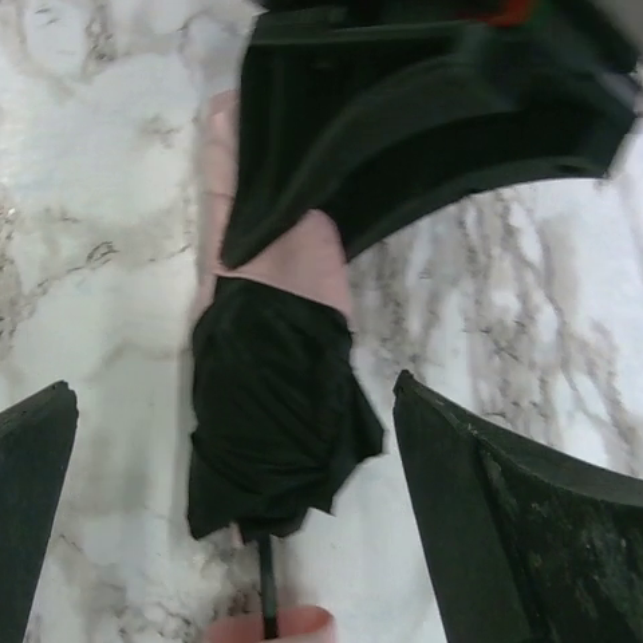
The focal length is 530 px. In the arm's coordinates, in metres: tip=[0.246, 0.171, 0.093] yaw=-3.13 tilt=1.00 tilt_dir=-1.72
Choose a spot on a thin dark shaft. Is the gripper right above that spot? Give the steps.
Thin dark shaft: at (268, 623)
Going straight down, the gripper lands at: (214, 391)
Offset right in the picture ≈ 0.024 m
Offset up in the picture ≈ -0.089 m
Picture right, in the arm's axes = (cos(yaw), sin(yaw)) = (cos(-3.13), sin(-3.13)) = (-1.000, -0.012)
Picture up, in the arm's axes = (-sin(yaw), cos(yaw)) = (0.012, -1.000)
Move = offset right × picture right + offset up × picture up = 0.024 × (-1.000, -0.012) + (-0.089) × (0.012, -1.000) = (-0.025, 0.089) m
Goal = tip + move = (0.246, 0.171) + (-0.025, 0.089) = (0.221, 0.260) m
Length of the move = √((-0.025)² + 0.089²) = 0.092 m
Lined up (within 0.02 m)? 0.092 ≥ 0.02, so no
